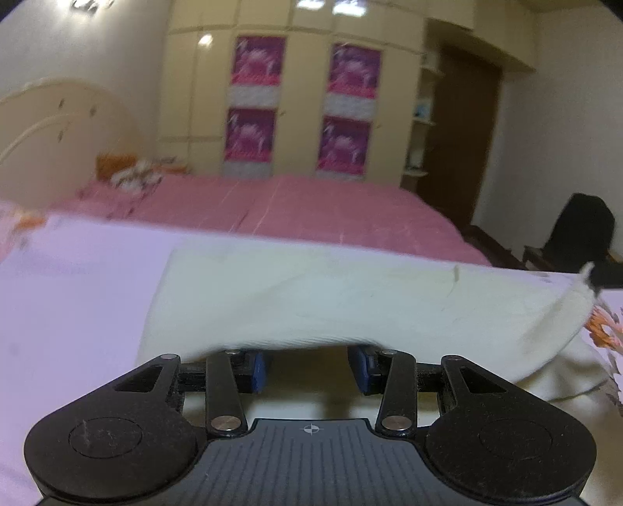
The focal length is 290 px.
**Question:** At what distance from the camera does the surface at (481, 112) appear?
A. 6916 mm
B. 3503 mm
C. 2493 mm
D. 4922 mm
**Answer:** C.

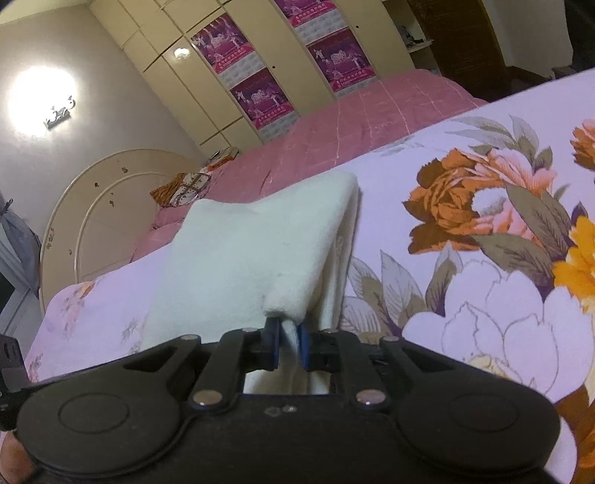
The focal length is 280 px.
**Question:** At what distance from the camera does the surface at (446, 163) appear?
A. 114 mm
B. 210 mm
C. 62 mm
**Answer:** B.

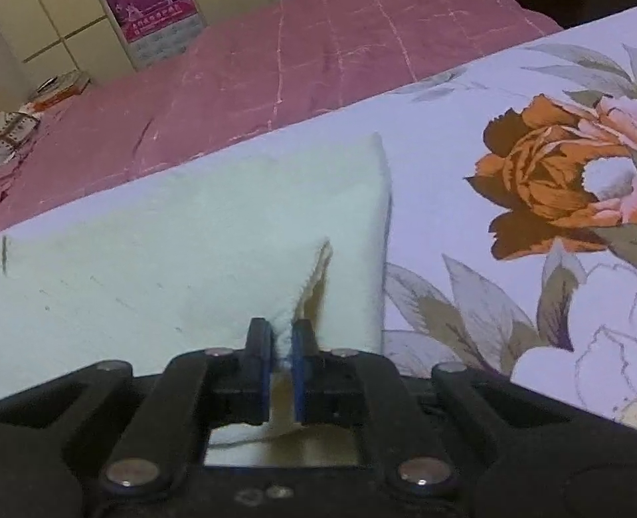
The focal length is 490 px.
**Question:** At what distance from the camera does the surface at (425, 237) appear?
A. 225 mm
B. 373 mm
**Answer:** A.

